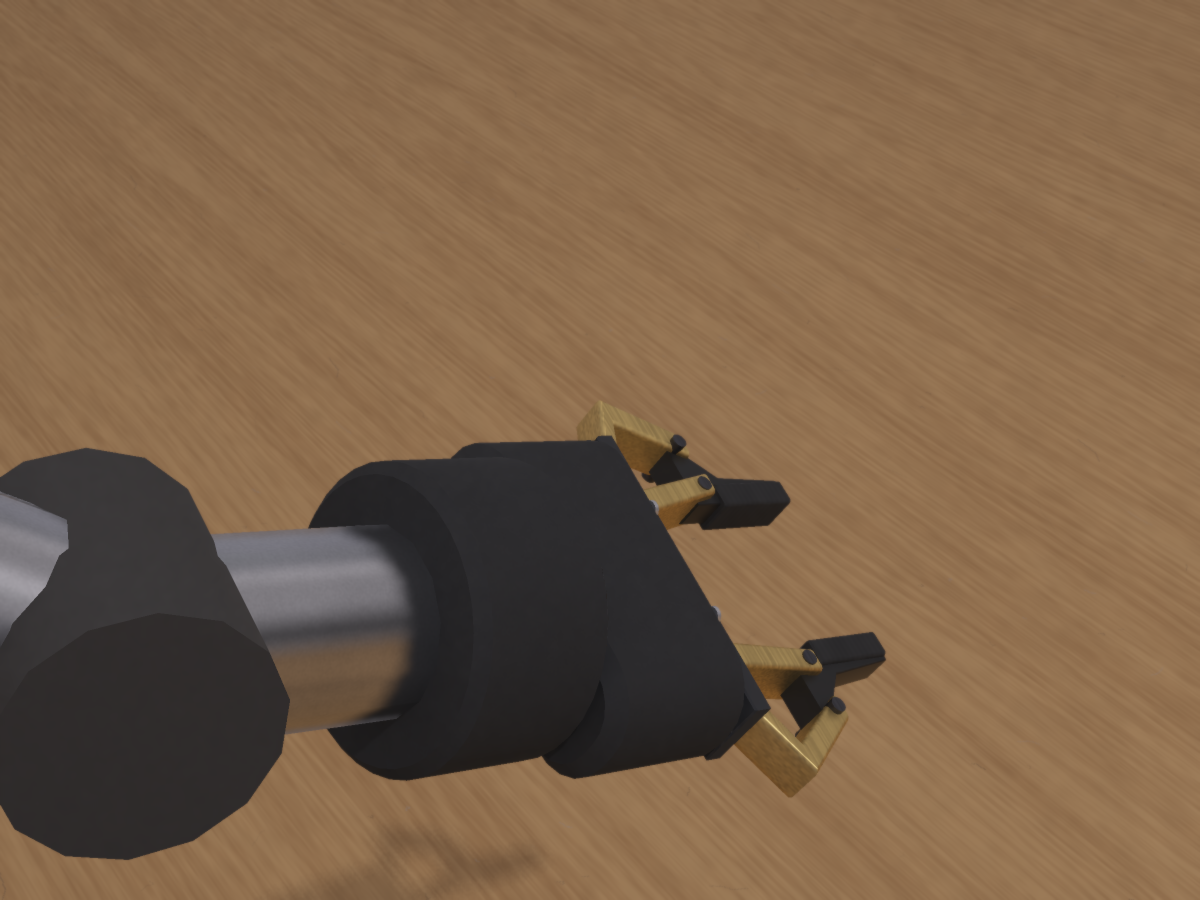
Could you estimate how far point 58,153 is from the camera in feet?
5.32

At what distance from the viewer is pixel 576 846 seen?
3.110ft

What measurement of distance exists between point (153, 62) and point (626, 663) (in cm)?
143.0

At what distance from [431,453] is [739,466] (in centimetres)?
18.9

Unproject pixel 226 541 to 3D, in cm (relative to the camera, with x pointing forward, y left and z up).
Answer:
(42.6, 7.9, -1.9)

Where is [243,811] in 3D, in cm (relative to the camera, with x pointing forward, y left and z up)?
(96.8, 17.1, -17.3)

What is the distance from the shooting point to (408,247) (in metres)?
1.48

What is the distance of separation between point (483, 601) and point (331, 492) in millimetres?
57

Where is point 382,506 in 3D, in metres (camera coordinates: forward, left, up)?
(0.462, 0.050, -0.013)

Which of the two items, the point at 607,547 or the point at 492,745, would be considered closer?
the point at 492,745

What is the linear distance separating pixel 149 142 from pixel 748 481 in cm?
116.8

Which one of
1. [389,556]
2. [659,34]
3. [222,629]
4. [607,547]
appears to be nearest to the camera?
[222,629]

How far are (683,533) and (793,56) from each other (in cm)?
76.2

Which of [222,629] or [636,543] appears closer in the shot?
[222,629]

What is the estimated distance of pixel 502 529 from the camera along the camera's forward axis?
45.0cm

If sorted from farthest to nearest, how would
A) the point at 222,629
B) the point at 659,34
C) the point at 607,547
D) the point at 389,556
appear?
the point at 659,34 > the point at 607,547 > the point at 389,556 > the point at 222,629

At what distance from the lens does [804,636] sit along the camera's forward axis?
1085 millimetres

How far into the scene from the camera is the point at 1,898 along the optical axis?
0.92m

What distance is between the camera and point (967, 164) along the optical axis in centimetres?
160.7

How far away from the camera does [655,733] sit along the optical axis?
1.568ft

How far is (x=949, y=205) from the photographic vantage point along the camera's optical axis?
5.062ft

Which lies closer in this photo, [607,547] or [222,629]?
[222,629]

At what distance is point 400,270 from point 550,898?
63.6 cm
